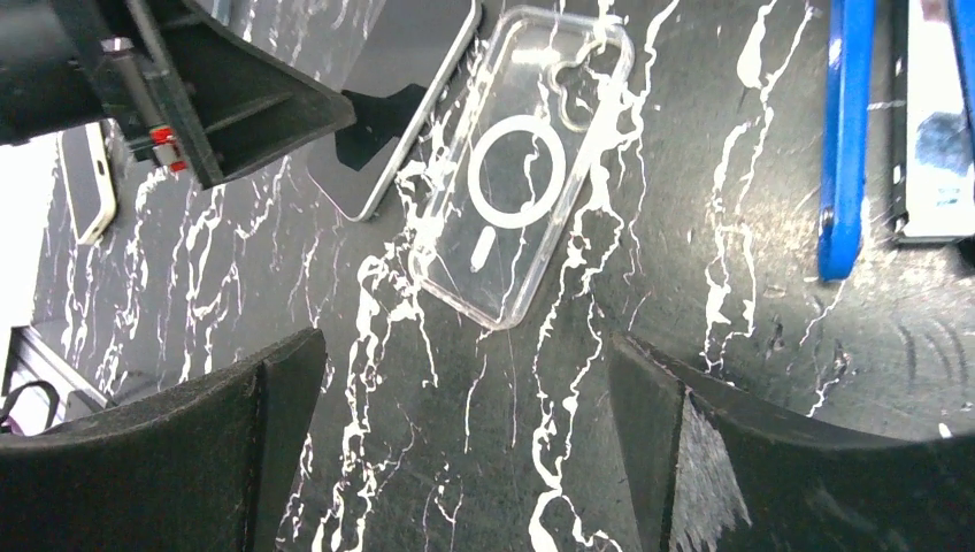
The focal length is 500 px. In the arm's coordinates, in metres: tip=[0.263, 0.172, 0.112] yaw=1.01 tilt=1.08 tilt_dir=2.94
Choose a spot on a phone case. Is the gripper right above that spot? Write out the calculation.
Phone case: pixel (522, 150)
Where the gripper would land: (587, 335)
Error right in the image ≈ -0.029 m
Error up in the image ≈ 0.094 m
Image right, in the arm's axes = (cos(yaw), sin(yaw)) = (cos(1.01), sin(1.01)) = (0.532, 0.847)
Image up, in the arm's axes = (-sin(yaw), cos(yaw)) = (-0.847, 0.532)
Move = error right × image right + error up × image up = -0.029 × (0.532, 0.847) + 0.094 × (-0.847, 0.532) = (-0.095, 0.025) m
Goal = tip + move = (0.263, 0.172) + (-0.095, 0.025) = (0.168, 0.197) m
Distance to move = √((-0.095)² + 0.025²) = 0.098 m
Lined up (within 0.02 m)? 0.098 ≥ 0.02, so no
